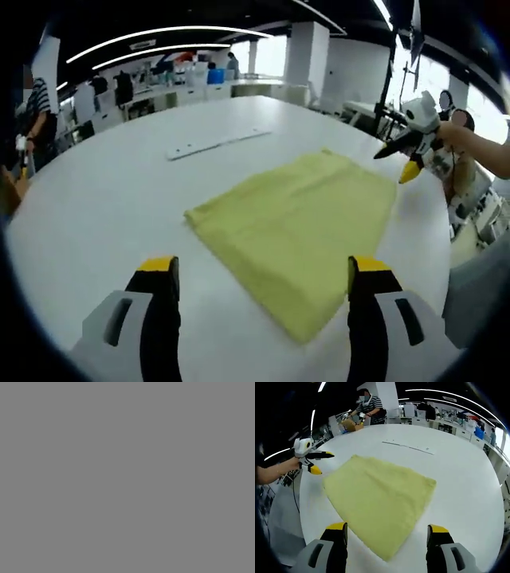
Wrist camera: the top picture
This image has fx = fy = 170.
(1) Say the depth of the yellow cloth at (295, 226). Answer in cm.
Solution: About 21.4 centimetres.
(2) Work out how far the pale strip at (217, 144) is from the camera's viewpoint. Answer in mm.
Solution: About 391 millimetres.
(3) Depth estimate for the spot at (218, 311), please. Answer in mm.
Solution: About 129 millimetres.
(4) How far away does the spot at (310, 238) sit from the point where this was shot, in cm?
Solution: About 20.1 centimetres.
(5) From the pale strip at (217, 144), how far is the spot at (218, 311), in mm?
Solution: About 353 millimetres.
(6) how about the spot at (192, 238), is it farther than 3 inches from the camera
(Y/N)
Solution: Y.
